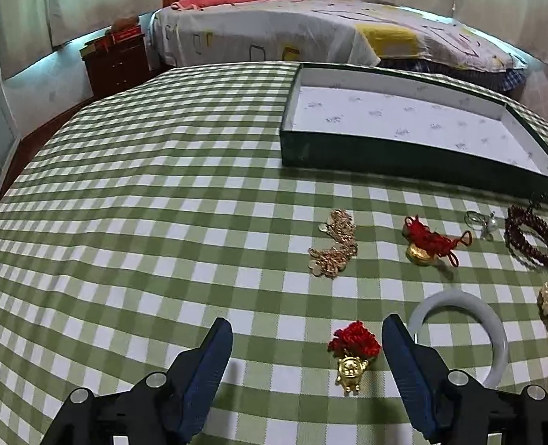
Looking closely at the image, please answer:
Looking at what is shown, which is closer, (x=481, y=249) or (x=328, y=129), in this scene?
(x=481, y=249)

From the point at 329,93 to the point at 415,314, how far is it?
1.028 ft

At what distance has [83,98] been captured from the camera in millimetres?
1812

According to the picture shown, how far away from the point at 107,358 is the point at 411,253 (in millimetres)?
201

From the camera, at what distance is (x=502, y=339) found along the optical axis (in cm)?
11.9

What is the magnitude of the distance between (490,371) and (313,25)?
0.76 metres

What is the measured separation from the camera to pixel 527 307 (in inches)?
5.32

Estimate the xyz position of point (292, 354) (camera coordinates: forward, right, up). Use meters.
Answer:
(0.136, 0.008, -0.067)

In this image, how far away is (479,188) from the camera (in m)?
0.22

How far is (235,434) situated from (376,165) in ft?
0.71

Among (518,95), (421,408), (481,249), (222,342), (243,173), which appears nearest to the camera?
(421,408)

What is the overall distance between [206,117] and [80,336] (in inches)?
10.43

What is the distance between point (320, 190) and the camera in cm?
22.1

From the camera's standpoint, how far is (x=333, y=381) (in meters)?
0.12

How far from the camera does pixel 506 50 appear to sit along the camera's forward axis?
101.8cm

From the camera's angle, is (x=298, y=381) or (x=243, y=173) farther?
(x=243, y=173)

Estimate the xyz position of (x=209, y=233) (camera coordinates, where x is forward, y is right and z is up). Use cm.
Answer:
(19.5, -4.5, -0.7)

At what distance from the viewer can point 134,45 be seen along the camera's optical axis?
61.08 inches

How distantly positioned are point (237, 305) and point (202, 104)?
0.952ft

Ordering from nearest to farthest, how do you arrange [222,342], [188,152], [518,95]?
1. [222,342]
2. [188,152]
3. [518,95]

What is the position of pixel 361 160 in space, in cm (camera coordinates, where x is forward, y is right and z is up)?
(22.5, 7.0, 5.2)

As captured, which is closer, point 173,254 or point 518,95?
point 173,254

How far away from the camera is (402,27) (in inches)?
22.72
